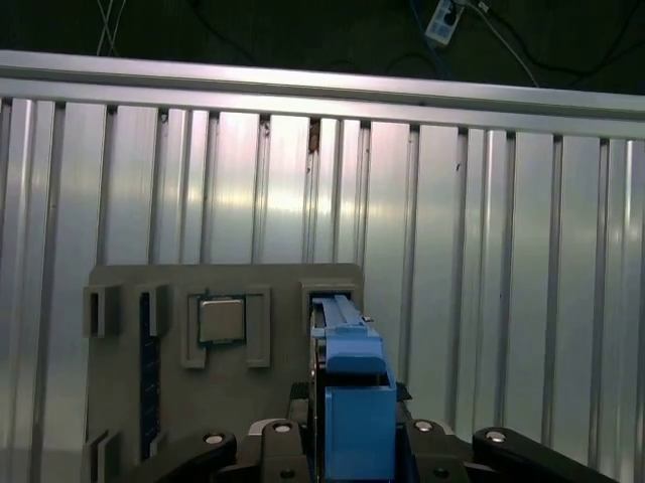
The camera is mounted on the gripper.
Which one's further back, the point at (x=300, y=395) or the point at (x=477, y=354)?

Of the point at (x=300, y=395) and the point at (x=477, y=354), the one sitting further away is the point at (x=477, y=354).

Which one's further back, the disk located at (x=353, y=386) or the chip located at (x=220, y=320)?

Of the disk located at (x=353, y=386) and the chip located at (x=220, y=320), the one sitting further away is the chip.

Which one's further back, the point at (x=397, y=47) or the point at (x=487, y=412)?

Of the point at (x=397, y=47) and the point at (x=487, y=412), the one sitting further away is the point at (x=397, y=47).

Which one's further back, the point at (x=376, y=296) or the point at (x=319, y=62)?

Of the point at (x=376, y=296) and the point at (x=319, y=62), the one sitting further away is the point at (x=319, y=62).

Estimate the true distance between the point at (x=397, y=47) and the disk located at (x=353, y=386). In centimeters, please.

From the point at (x=397, y=47) to the disk located at (x=353, y=386) it is 123.6 centimeters.

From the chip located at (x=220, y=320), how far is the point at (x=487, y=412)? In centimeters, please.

The segment joining the chip located at (x=220, y=320) and the point at (x=487, y=412) has a length of 22.3 centimeters.

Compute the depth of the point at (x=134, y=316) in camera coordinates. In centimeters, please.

From the viewpoint of this photo, the point at (x=134, y=316) is 29.9 centimeters away.

